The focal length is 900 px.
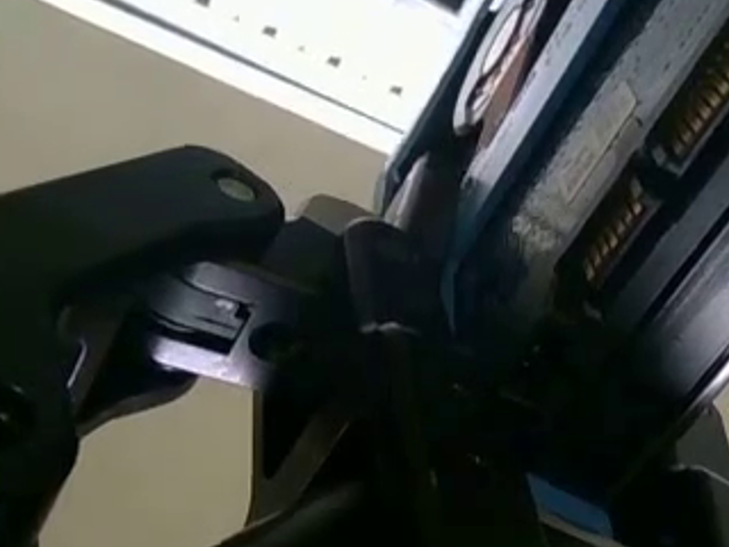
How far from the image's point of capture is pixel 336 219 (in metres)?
0.124

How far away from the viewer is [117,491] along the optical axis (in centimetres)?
185.8

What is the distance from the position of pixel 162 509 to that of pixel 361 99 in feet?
4.920

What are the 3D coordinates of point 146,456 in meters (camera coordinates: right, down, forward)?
(-0.418, 0.358, 1.802)

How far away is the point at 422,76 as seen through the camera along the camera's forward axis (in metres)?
0.537

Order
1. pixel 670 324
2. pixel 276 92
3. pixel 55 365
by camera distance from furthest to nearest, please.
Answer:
pixel 276 92, pixel 670 324, pixel 55 365

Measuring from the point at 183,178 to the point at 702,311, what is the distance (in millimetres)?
59

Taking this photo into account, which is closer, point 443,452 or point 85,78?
point 443,452

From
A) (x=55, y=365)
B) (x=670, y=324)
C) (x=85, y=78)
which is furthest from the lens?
(x=85, y=78)

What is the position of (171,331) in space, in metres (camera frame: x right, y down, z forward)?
(-0.021, 0.006, 0.101)

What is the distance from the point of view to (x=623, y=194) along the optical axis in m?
0.097

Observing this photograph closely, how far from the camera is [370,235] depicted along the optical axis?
115mm

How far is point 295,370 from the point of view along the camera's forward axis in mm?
106

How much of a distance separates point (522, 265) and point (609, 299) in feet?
0.048

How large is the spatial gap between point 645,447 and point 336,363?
37mm

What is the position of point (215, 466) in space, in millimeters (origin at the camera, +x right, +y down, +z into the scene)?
(-287, 377, 1791)

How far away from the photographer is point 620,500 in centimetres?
10.3

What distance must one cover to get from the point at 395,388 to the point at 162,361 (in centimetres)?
2.9

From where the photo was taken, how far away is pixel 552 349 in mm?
100

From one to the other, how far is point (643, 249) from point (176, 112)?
138.1 centimetres

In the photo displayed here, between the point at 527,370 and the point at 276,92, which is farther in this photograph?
the point at 276,92

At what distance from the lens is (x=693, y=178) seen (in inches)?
3.58
